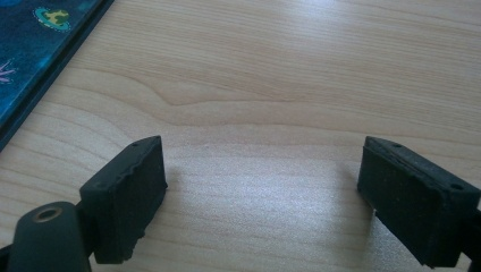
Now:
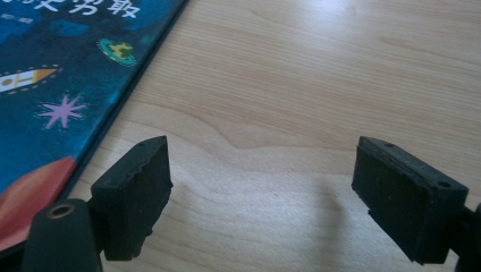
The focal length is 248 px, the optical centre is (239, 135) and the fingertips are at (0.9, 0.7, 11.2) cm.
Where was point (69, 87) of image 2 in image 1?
[1, 54]
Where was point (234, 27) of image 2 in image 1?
out of view
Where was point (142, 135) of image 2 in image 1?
[77, 98]
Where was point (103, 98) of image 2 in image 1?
[34, 62]
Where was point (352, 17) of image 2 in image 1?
out of view
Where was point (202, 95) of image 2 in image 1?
[142, 59]
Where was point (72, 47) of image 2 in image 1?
[5, 16]
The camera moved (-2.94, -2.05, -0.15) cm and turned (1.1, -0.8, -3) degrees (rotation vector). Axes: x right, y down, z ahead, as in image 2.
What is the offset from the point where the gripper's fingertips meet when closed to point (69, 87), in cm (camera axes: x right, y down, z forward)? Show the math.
Match in image 1: (1, 54)
Lens distortion: small
With the camera's turn undone = (1, 54) rotated by (-1.1, 0.8, 3) degrees = (13, 48)
Parallax in x = 13 - 69 = -56 px
Pixels from centre = 13 - 239 = -226 px
Depth = (focal length * move right - pixels from centre * move ahead) / parallax = (248 * (-2.94) - (-226) * (-0.15)) / (-56) = (-729.12 - 33.9) / (-56) = -763.02 / (-56) = 13.6 cm
Right of the camera: about -9.5 cm
Down from the camera: about -2.7 cm
Offset = (right, down, depth) - fingertips = (-9.5, -2.7, 13.6) - (0.9, 0.7, 11.2) = (-10.4, -3.4, 2.4) cm
Between the fingers? no
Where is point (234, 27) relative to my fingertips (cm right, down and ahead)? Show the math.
Match in image 1: out of view, so can't triangulate
Depth: about 17.1 cm
Right of the camera = (x - centre x) * depth / focal length = (234 - 239) * 17.1 / 248 = -0.3 cm
Down from the camera = (y - centre y) * depth / focal length = (27 - 135) * 17.1 / 248 = -7.4 cm
Offset = (right, down, depth) - fingertips = (-0.3, -7.4, 17.1) - (0.9, 0.7, 11.2) = (-1.2, -8.1, 5.9) cm
Between the fingers? no
